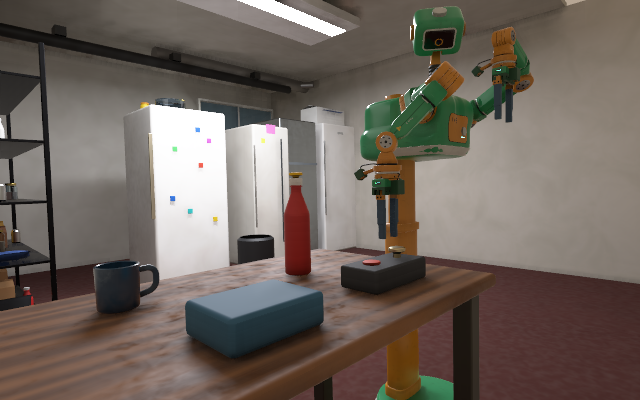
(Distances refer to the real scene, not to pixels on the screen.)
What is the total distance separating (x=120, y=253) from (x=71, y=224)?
724 mm

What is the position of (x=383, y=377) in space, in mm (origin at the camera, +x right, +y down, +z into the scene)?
(321, 898, 1921)

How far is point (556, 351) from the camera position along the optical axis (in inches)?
85.19

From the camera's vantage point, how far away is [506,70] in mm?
1078

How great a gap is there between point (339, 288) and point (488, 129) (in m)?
4.21

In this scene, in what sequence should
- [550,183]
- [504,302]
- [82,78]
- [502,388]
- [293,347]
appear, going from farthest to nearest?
[82,78]
[550,183]
[504,302]
[502,388]
[293,347]

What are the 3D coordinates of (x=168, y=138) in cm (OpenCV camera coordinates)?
(-142.3, -57.8, 356.6)

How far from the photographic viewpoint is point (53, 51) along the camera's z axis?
468.4 centimetres

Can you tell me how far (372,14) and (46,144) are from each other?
3.11 metres

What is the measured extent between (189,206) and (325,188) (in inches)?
80.91

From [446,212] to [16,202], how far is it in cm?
423.9

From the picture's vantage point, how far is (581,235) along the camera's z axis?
12.414 ft

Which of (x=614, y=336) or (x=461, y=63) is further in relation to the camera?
(x=461, y=63)

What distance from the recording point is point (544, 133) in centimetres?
397.0

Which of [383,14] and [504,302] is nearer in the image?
[504,302]

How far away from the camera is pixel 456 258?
4706mm

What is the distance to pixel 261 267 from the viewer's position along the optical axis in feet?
3.12

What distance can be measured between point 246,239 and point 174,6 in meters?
2.31

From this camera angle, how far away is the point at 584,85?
370.9 cm

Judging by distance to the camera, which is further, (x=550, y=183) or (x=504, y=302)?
(x=550, y=183)

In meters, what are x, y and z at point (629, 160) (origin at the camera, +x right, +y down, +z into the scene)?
(2.851, -0.364, 3.497)

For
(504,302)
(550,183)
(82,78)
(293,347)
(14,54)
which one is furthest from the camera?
(82,78)

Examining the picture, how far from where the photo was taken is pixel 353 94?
5.72m
